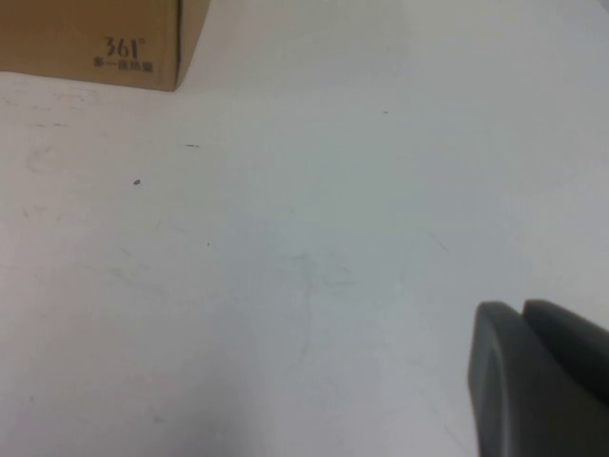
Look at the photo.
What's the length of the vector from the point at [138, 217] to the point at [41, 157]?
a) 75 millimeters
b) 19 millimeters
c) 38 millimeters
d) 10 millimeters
a
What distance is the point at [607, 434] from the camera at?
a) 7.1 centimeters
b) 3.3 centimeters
a
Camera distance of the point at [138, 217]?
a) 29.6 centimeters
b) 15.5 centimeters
a
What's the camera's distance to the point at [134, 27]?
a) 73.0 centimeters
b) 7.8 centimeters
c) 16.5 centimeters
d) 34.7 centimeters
d
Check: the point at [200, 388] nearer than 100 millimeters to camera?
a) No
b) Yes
a
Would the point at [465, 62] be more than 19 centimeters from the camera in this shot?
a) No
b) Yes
b
